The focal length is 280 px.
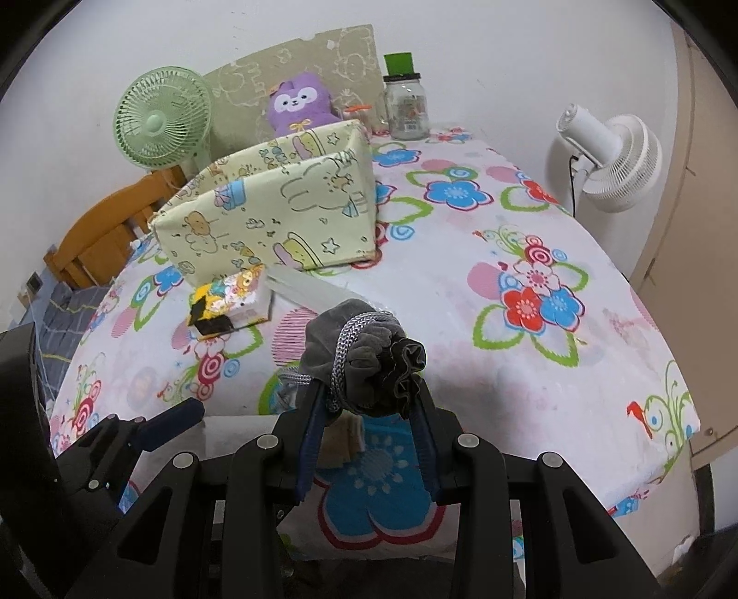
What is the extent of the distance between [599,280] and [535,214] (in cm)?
10.7

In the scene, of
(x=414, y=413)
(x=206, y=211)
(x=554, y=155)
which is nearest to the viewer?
(x=414, y=413)

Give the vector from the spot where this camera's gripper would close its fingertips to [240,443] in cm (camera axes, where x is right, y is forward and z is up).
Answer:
(-7.0, 0.4, -3.3)

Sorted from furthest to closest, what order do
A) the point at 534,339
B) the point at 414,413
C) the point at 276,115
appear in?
1. the point at 276,115
2. the point at 534,339
3. the point at 414,413

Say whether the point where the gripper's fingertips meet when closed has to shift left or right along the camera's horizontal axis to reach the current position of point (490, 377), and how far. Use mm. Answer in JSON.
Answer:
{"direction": "right", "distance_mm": 72}

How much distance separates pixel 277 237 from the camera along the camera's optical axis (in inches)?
8.40

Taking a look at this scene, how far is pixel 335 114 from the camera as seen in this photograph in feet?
1.605

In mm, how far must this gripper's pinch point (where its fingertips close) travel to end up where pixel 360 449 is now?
34

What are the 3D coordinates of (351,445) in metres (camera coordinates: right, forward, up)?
(-0.008, 0.136, -0.067)

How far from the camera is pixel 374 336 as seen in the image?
106mm

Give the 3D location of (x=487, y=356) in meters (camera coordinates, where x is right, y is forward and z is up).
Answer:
(0.074, 0.164, -0.025)

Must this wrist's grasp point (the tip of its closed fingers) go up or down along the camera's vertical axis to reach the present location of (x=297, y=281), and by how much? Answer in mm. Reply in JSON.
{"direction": "up", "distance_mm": 64}

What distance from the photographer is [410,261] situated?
0.763 ft

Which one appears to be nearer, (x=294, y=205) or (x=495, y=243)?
(x=294, y=205)

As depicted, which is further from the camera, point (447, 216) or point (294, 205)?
point (447, 216)

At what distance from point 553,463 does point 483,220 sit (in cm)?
24.6

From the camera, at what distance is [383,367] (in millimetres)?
103

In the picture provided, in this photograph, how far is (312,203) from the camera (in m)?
0.193

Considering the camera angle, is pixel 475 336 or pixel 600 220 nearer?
pixel 475 336

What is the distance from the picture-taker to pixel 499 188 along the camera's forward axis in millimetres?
298

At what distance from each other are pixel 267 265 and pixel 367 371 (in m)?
0.172

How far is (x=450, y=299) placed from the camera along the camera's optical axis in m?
0.198

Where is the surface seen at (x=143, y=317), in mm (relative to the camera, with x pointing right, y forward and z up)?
(-272, 268, -2)

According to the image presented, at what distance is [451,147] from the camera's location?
41.8 centimetres

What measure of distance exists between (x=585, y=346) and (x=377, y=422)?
0.480 ft

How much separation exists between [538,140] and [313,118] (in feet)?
1.914

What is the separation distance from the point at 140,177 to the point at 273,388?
0.833 meters
